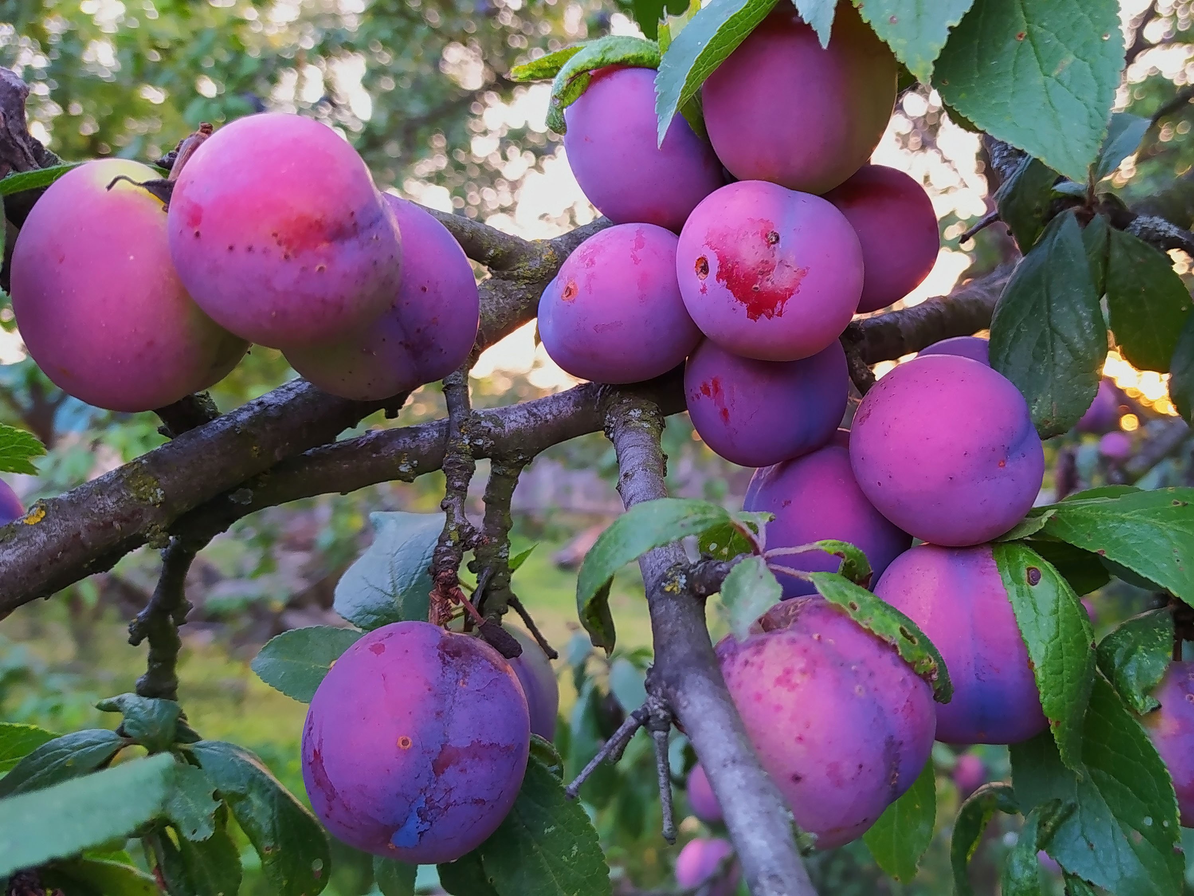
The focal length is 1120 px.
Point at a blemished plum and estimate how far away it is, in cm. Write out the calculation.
Pixel: (112, 295)
Endpoints: (55, 183), (165, 405)
Span in the image = √((165 − 55)² + (405 − 183)²) = 248 px
Real span ≈ 4.4 cm
Distance = focal length × real span ÷ span in the image = 1120 × 4.4 ÷ 248 = 19.9 cm
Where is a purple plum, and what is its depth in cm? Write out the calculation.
Pixel: (830, 714)
Endpoints: (773, 607), (880, 812)
Span in the image = √((880 − 773)² + (812 − 607)²) = 231 px
Real span ≈ 4.0 cm
Distance = focal length × real span ÷ span in the image = 1120 × 4.0 ÷ 231 = 19.4 cm
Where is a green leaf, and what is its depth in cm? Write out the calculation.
Pixel: (1052, 642)
Endpoints: (1021, 544), (1078, 766)
Span in the image = √((1078 − 1021)² + (766 − 544)²) = 229 px
Real span ≈ 4.5 cm
Distance = focal length × real span ÷ span in the image = 1120 × 4.5 ÷ 229 = 22.0 cm
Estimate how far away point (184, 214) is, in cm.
18.8
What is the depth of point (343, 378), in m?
0.217
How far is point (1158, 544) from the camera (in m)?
0.221
